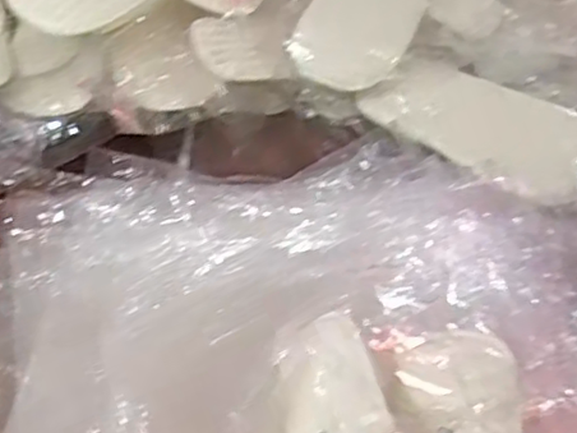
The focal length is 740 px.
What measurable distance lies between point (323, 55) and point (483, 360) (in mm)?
356

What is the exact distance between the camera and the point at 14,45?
0.72 m

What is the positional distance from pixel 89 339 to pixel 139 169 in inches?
5.73

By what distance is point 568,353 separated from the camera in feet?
1.86

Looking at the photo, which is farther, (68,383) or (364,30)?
(364,30)

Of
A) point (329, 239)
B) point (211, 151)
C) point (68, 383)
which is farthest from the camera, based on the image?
point (211, 151)

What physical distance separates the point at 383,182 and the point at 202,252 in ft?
0.55

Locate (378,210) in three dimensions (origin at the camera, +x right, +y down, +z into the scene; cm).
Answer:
(6.9, -0.3, 60.9)

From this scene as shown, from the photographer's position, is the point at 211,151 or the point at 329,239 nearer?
the point at 329,239

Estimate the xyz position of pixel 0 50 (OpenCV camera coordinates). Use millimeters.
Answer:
(-284, -162, 713)

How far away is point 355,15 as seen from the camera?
0.74m

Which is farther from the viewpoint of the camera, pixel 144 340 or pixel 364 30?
pixel 364 30

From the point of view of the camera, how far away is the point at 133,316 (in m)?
0.53

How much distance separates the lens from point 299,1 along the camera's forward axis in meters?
0.73

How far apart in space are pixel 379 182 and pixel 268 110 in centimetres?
19.3

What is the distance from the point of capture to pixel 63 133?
64.7 cm

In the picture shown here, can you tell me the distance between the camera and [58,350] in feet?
1.67

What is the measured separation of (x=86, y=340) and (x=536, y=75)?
19.60 inches

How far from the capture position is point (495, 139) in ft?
2.39

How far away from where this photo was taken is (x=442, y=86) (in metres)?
0.74

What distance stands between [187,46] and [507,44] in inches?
12.20

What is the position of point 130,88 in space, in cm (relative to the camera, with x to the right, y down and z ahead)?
(-14.4, -11.3, 66.1)

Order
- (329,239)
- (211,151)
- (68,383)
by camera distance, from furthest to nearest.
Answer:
1. (211,151)
2. (329,239)
3. (68,383)
